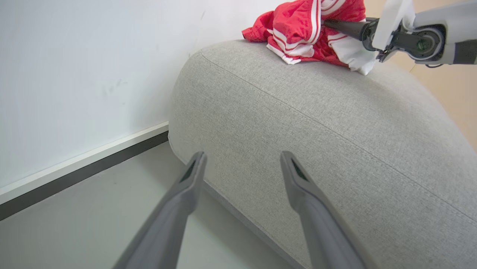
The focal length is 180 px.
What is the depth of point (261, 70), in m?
0.284
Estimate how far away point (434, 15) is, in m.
0.215
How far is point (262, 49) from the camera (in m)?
0.328
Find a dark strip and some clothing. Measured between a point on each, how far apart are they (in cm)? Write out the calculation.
Dark strip: at (53, 187), depth ≈ 37.2 cm
Clothing: at (302, 40), depth ≈ 29.2 cm
Gap across the image ≈ 56.2 cm
Depth gap = 37.2 - 29.2 = 8.0 cm
Total distance = √(gap across the image² + depth gap²) = √(56.2² + 8.0²) = 56.8 cm
